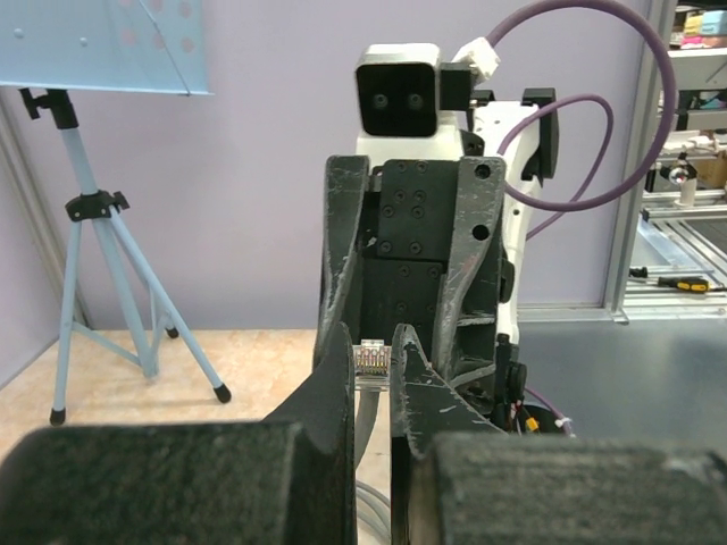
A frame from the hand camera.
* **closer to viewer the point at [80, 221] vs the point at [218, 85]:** the point at [80, 221]
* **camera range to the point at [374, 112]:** 25.0 centimetres
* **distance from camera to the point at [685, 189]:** 119.0 centimetres
